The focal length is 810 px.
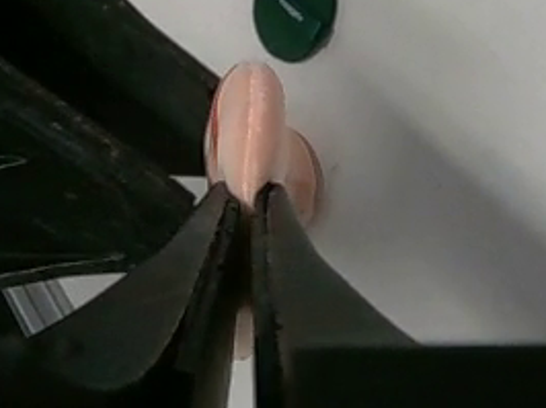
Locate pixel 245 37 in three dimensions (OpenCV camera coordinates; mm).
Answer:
(-15, -88, 421)

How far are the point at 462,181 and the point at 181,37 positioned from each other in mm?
203

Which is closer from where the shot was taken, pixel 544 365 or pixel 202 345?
pixel 544 365

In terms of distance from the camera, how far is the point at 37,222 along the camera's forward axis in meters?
0.16

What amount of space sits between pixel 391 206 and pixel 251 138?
0.711 ft

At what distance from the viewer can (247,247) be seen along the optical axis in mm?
123

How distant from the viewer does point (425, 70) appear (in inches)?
13.42

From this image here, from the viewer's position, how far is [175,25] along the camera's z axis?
1.517 feet

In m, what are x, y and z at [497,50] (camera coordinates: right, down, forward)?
(0.090, -0.062, 0.316)

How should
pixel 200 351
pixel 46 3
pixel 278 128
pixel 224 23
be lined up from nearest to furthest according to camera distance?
pixel 200 351
pixel 278 128
pixel 46 3
pixel 224 23

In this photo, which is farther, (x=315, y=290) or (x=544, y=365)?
(x=315, y=290)

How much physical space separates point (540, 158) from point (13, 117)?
0.711 ft

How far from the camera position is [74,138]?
5.87 inches

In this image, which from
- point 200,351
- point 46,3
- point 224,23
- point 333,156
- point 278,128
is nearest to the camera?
point 200,351

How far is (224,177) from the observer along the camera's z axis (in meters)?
0.14

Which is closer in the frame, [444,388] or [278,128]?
[444,388]

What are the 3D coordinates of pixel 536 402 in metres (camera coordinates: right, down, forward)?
(0.011, 0.008, 0.033)

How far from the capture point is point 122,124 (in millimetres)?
190

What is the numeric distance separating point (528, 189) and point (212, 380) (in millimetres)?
286

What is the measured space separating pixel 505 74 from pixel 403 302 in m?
0.11

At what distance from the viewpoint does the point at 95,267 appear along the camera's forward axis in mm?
161

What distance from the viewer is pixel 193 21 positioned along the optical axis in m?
0.45

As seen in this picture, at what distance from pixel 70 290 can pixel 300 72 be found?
24.2 cm
